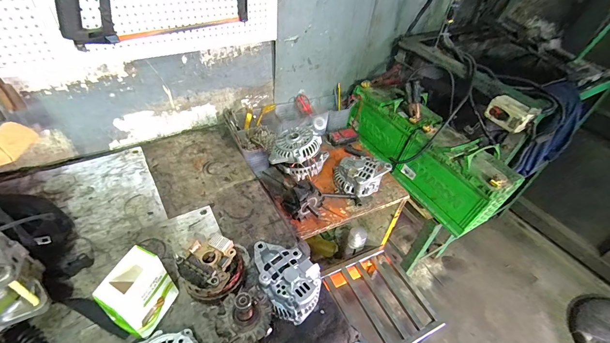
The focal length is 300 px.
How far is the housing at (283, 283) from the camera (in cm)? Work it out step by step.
Opposite edges: (296, 246), (296, 325)
Real size ≈ 15.5 cm
Size in pixels = 325 − 246 = 79 px
Distance from the camera = focal length × real size / size in pixels = 300 × 15.5 / 79 = 58.9 cm
